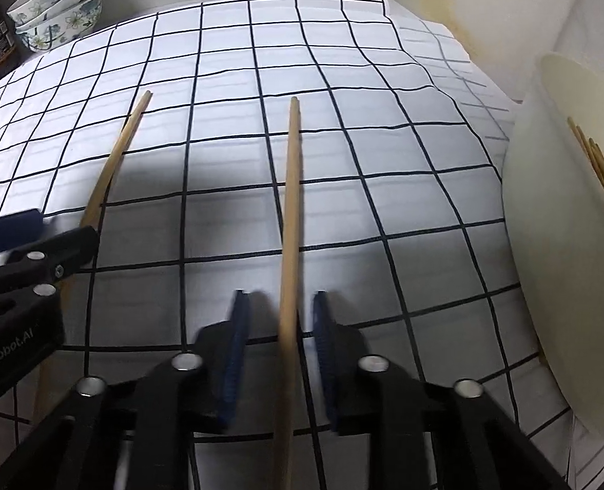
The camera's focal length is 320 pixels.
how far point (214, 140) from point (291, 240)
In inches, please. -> 3.2 inches
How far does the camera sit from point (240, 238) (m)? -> 0.144 metres
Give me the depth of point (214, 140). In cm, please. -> 17.3 centimetres
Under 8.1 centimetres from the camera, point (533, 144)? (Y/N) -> N
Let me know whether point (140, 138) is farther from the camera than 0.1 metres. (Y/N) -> Y
